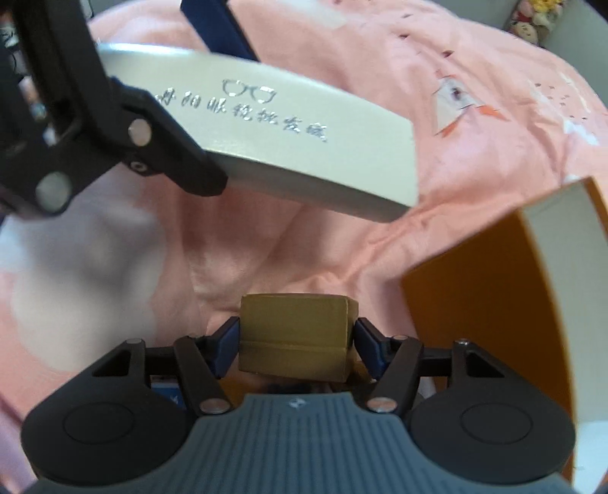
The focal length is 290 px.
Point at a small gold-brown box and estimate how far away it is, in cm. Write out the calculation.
Position in the image: (296, 334)
Endpoints: (293, 379), (300, 293)
Size in the image = sqrt((300 - 293)**2 + (379 - 293)**2) = 86 px
Physical size ~ 3.8 cm
Distance from the camera = focal length * physical size / size in the image = 290 * 3.8 / 86 = 12.8 cm
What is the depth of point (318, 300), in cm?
11.9
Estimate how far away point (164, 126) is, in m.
0.076
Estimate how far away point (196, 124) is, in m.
0.097
